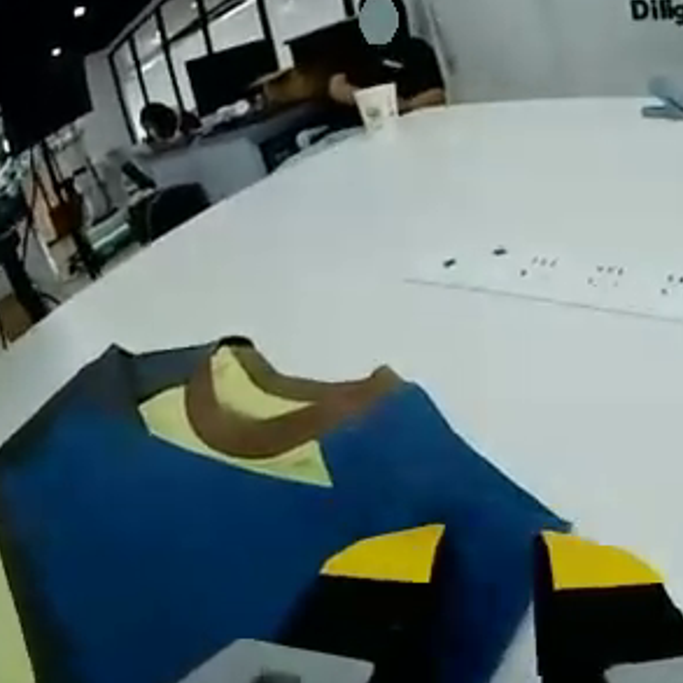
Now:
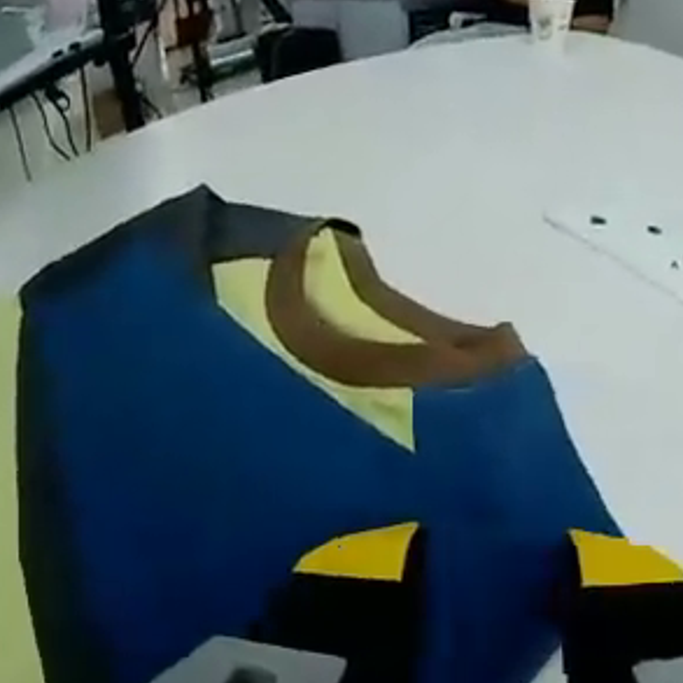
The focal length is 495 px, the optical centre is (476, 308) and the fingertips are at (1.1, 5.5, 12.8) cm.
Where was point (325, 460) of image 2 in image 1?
[262, 520]
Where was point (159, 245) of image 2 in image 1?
[90, 404]
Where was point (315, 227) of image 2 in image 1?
[213, 348]
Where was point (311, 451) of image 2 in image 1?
[250, 517]
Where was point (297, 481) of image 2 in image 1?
[244, 544]
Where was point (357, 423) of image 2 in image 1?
[281, 482]
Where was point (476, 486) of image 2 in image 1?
[383, 490]
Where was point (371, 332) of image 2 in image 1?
[276, 411]
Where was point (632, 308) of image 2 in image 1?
[494, 319]
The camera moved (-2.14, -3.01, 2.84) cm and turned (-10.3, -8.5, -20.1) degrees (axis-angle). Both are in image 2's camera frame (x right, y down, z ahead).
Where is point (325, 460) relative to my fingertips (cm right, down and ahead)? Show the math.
In image 1: (262, 520)
Lens distortion: large, but it mostly cancels out here
With the camera's turn undone = (262, 520) rotated by (10.3, 8.5, 20.1) degrees = (312, 350)
Disparity in y = 350 - 460 = -110 px
Pixels from centre = 350 - 308 = 42 px
Depth = (focal length × move down - pixels from centre × move ahead) / disparity = (495 × (-3.01) - 42 × 2.84) / (-110) = (-1489.95 - 119.28) / (-110) = -1609.23 / (-110) = 14.6 cm
Right of the camera ≈ -4.8 cm
Down from the camera ≈ 4.8 cm
Offset = (right, down, depth) - fingertips = (-4.8, 4.8, 14.6) - (1.1, 5.5, 12.8) = (-5.9, -0.7, 1.8) cm
If I closed now, would that point be between the fingertips? no
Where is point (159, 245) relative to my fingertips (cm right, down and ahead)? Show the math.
In image 1: (90, 404)
Lens distortion: large, but it mostly cancels out here
With the camera's turn undone = (90, 404) rotated by (10.3, 8.5, 20.1) degrees = (200, 198)
Disparity in y = 198 - 245 = -47 px
Pixels from centre = 198 - 308 = -110 px
Depth = (focal length × move down - pixels from centre × move ahead) / disparity = (495 × (-3.01) - (-110) × 2.84) / (-47) = (-1489.95 - (-312.4)) / (-47) = -1177.55 / (-47) = 25.1 cm
Right of the camera ≈ -19.0 cm
Down from the camera ≈ -3.8 cm
Offset = (right, down, depth) - fingertips = (-19.0, -3.8, 25.1) - (1.1, 5.5, 12.8) = (-20.1, -9.3, 12.3) cm
If I closed now, would that point be between the fingertips? no
